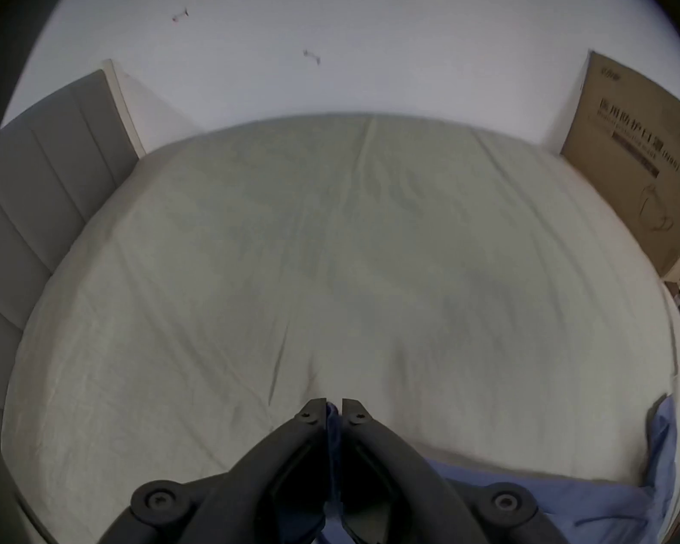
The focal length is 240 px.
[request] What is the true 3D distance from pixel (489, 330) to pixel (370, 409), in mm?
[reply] About 129 mm, straight-line.
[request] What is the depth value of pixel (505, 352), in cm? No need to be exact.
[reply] I'd estimate 18 cm.
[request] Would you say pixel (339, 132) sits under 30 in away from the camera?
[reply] Yes
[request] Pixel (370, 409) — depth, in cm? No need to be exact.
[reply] About 16 cm.
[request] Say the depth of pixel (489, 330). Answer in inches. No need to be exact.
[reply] Approximately 8 in.
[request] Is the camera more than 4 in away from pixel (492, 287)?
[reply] Yes
